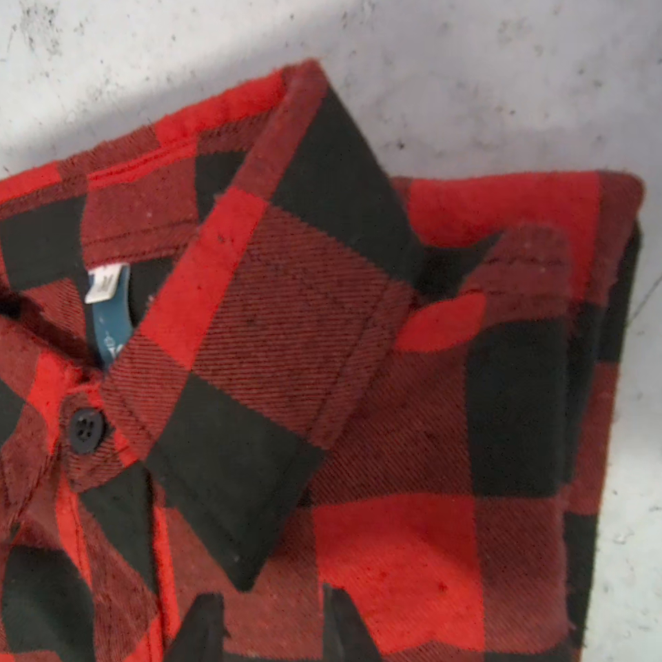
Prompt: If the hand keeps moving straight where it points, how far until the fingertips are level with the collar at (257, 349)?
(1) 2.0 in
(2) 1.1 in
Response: (2) 1.1 in

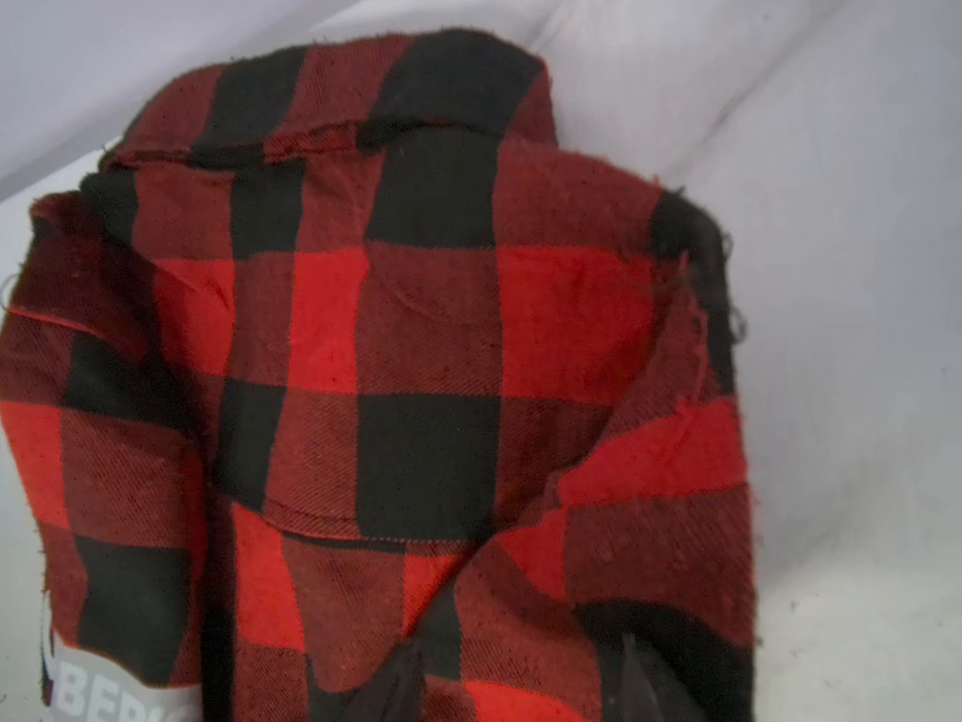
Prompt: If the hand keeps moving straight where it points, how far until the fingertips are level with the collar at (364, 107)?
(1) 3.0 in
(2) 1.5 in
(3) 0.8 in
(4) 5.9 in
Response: (1) 3.0 in

